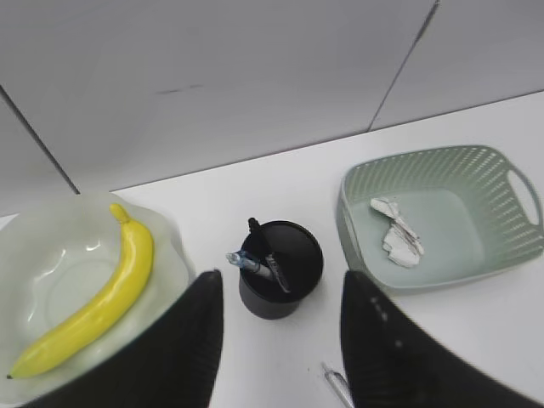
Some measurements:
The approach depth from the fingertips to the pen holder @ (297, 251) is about 27.4 cm.
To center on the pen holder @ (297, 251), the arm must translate right.
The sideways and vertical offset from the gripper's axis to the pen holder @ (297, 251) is 2.2 cm to the right and 14.0 cm down.
